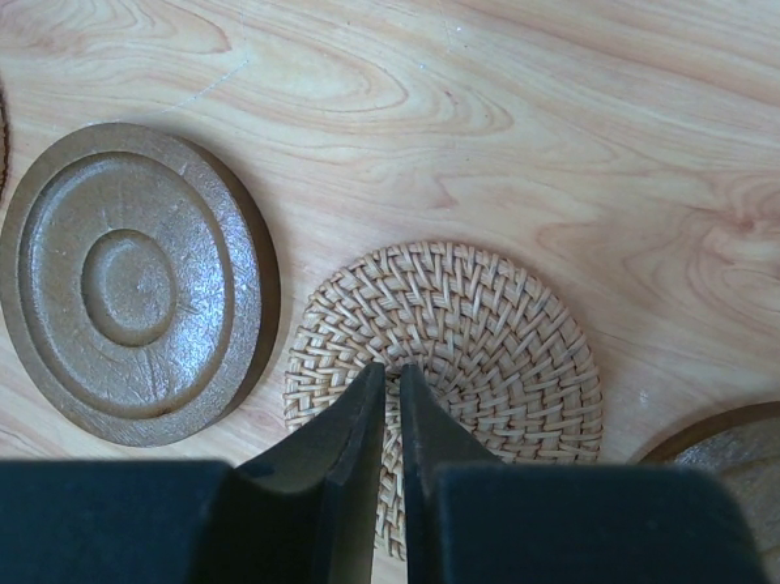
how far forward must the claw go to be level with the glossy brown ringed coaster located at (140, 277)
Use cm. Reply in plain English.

To be level with the glossy brown ringed coaster located at (140, 277), the gripper must still advance 3.9cm.

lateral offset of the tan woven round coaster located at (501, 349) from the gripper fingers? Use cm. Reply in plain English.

The side offset from the fingertips to the tan woven round coaster located at (501, 349) works out to 3.1cm to the right.

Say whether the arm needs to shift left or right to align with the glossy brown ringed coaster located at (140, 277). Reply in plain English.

The side of the gripper that the glossy brown ringed coaster located at (140, 277) is on is the left.

